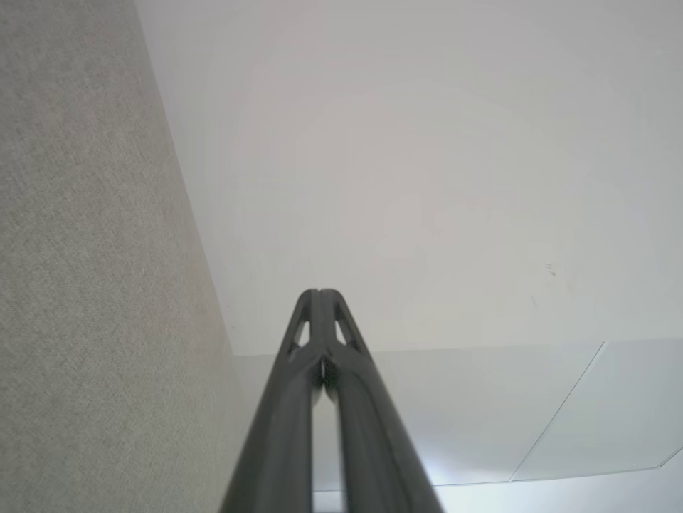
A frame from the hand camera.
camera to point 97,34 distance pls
From where the picture was taken, point 97,34 is about 0.229 meters away.
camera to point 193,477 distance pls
From where the picture was taken, point 193,477 is about 0.378 meters away.
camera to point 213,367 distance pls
From where the picture was taken, point 213,367 is about 0.468 meters away.
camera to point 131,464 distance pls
From where the picture was taken, point 131,464 is about 0.253 meters away.
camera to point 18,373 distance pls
From where the picture was taken, point 18,373 is about 0.157 meters away.
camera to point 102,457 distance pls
From where the picture was taken, point 102,457 is about 0.219 meters away.
